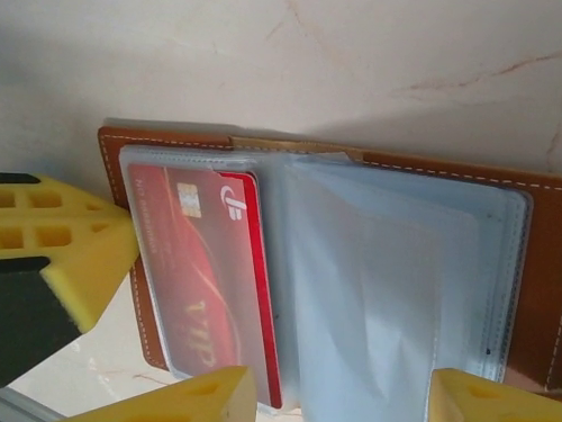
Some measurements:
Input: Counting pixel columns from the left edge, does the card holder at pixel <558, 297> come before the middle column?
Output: no
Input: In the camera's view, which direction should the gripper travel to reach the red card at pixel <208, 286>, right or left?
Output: left
